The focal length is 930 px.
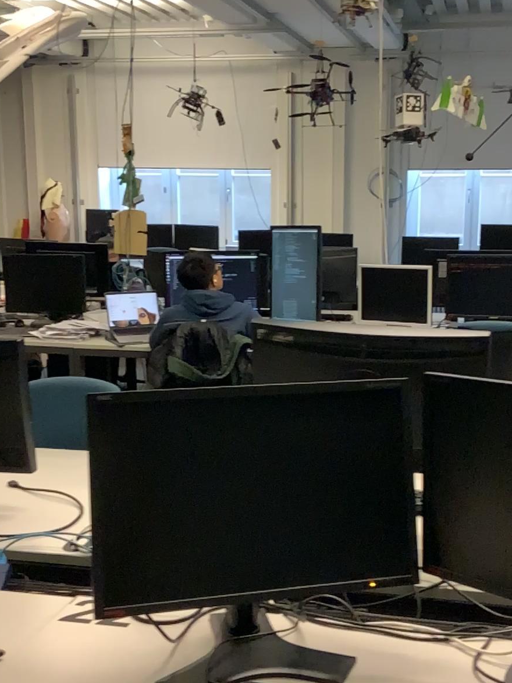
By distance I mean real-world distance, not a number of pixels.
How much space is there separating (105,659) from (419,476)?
2.10ft

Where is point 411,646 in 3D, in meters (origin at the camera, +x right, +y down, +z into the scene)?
(0.28, 0.55, 1.66)

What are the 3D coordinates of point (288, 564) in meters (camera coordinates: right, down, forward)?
(0.06, 0.38, 1.56)

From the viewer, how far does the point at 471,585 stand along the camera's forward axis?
1.58m

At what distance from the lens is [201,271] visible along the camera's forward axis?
4789 mm

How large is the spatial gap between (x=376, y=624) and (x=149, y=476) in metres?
0.56

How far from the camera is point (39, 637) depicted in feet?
5.64

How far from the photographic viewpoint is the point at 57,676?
62.4 inches

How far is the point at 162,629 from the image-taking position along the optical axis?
1740 millimetres

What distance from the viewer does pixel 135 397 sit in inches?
60.5

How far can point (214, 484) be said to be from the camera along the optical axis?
60.9 inches

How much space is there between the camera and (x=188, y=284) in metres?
4.80

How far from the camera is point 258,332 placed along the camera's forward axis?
7.28 feet

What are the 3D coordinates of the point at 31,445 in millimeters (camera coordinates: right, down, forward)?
(-700, 327, 2944)
